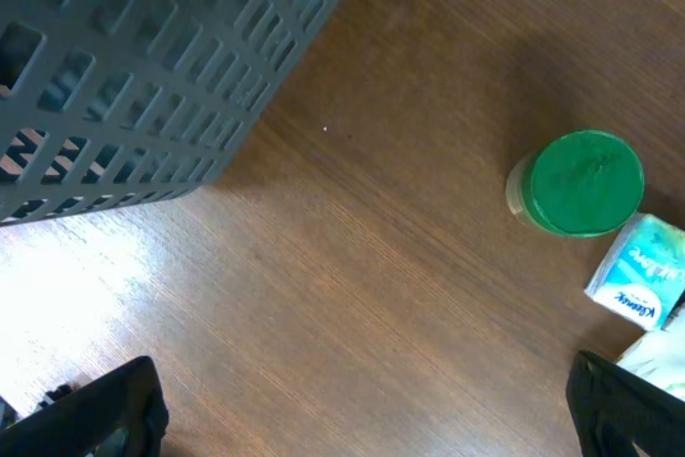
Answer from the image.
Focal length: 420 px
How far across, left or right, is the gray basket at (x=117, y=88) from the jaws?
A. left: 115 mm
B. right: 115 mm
A.
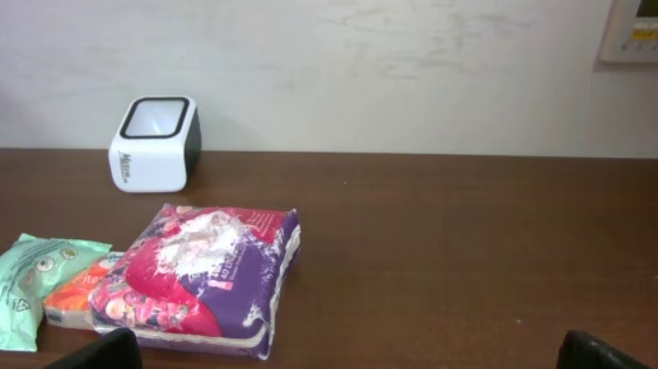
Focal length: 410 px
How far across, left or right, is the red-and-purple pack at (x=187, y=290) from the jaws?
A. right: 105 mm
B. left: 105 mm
B.
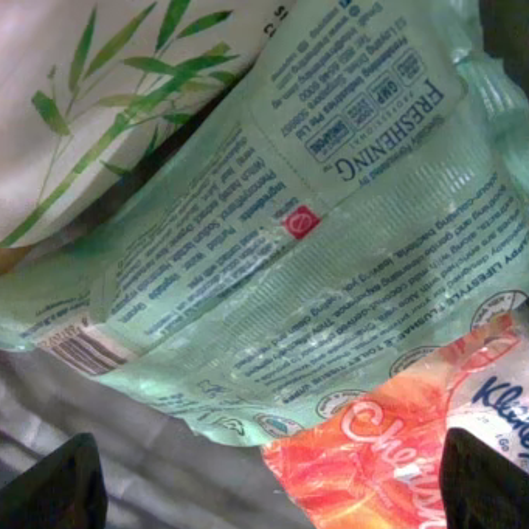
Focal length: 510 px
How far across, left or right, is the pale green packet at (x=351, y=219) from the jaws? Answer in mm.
right: 14 mm
